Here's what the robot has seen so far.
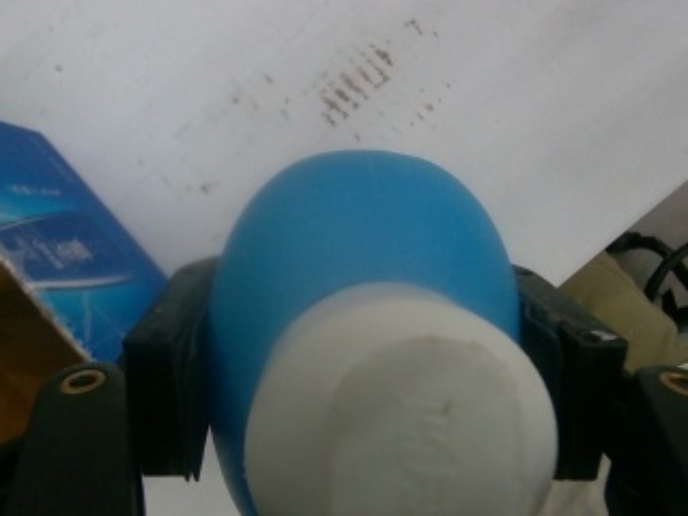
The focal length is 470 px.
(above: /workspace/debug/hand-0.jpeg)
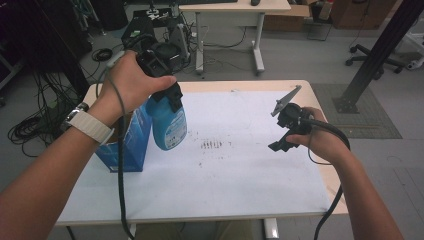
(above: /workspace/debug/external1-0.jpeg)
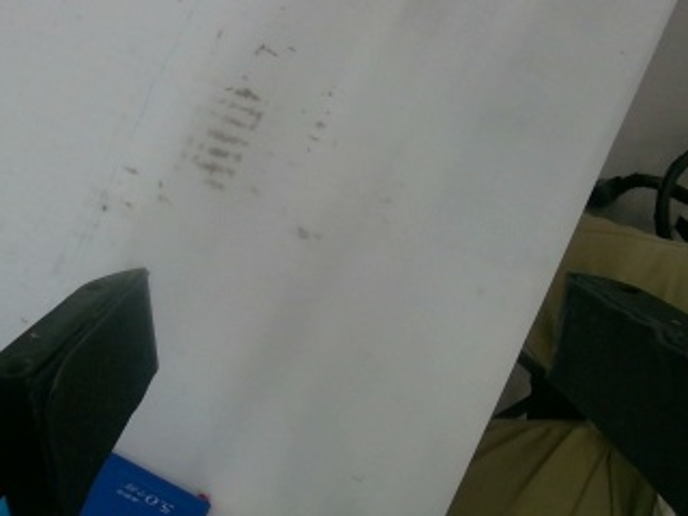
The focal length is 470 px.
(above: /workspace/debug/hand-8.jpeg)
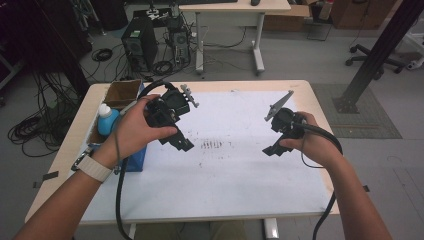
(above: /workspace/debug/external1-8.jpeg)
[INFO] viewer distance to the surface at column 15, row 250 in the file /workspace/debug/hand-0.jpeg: 23 centimeters
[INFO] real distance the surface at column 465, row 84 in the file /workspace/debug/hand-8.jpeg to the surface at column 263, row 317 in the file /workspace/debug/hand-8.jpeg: 21 centimeters
